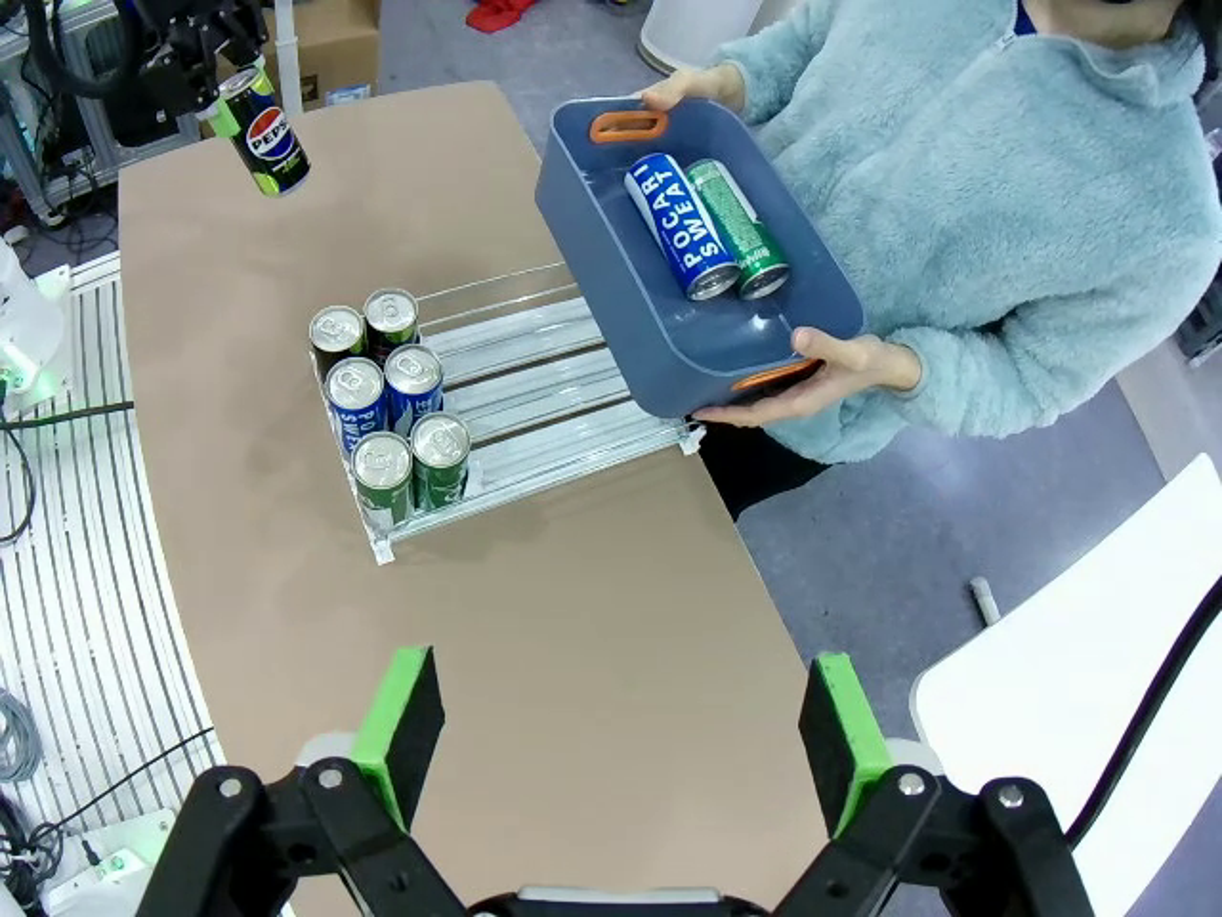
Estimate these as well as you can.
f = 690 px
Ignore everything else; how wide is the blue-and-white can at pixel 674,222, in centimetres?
5.1 centimetres
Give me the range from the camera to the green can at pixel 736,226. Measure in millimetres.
569 millimetres
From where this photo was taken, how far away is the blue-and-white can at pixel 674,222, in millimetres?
568 millimetres
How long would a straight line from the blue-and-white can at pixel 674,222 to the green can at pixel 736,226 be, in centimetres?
5.4 centimetres
